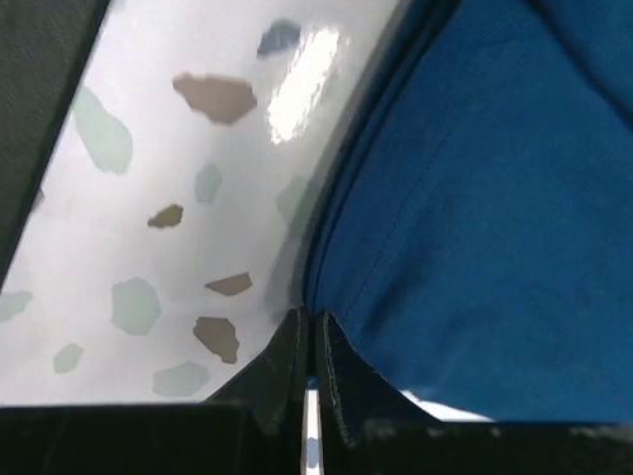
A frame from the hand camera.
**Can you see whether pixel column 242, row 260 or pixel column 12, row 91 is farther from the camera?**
Pixel column 242, row 260.

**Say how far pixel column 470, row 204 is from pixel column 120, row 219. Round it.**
Approx. 10 cm.

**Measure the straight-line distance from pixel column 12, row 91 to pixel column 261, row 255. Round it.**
Approx. 8 cm.

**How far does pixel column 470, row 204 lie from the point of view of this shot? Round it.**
Approx. 15 cm.

